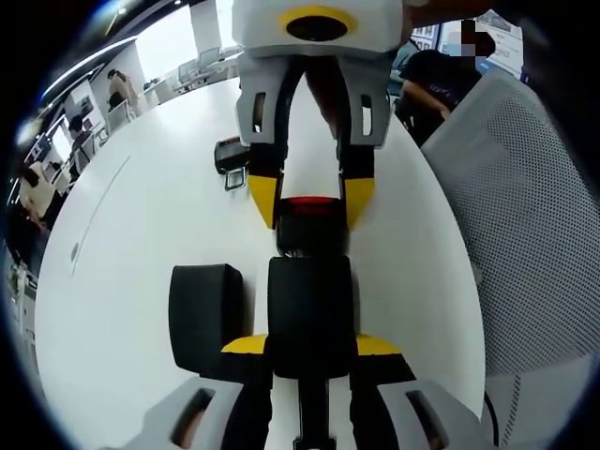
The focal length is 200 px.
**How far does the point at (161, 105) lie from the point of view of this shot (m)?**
Somewhere near 0.462 m.

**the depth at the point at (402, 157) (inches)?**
It's roughly 8.6 in from the lens.

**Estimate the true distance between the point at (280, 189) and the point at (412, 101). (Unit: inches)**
Around 36.9 in, point to point.

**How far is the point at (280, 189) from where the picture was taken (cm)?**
It's 15.5 cm away.

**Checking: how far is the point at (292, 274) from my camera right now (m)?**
Depth: 0.117 m.

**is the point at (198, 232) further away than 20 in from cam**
No

